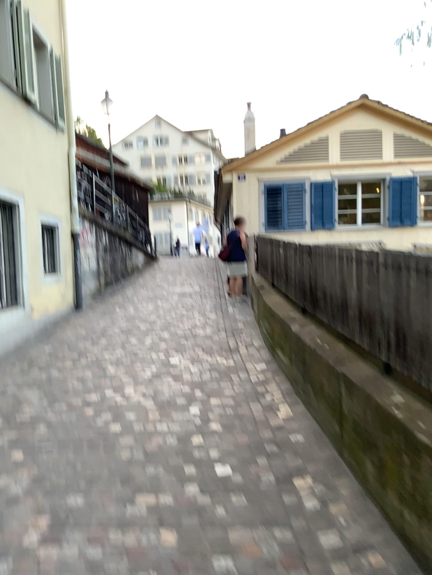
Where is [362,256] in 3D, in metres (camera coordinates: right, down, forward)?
(0.85, -0.14, 2.74)

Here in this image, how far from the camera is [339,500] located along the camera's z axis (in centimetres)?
245

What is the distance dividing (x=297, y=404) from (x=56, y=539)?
2.09 m

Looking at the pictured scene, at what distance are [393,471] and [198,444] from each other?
140 cm

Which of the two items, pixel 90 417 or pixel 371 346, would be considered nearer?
pixel 371 346

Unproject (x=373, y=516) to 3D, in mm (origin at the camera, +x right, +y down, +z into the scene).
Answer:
(759, 1129, 2283)

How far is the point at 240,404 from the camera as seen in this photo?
3.81 m

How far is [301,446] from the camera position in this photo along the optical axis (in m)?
3.06

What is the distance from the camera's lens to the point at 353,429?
2.58 metres

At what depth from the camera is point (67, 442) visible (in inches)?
123

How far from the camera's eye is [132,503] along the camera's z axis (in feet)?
8.11

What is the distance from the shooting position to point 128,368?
4.73m

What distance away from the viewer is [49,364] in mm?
4949

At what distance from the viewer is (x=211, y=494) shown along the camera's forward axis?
2564mm

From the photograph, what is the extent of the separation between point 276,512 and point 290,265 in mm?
2551

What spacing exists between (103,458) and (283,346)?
6.67 feet

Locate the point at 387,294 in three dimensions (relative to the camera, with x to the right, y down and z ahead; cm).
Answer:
(88, 7, 243)

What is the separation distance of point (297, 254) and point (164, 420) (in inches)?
72.0

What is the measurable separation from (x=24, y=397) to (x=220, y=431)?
5.57 ft
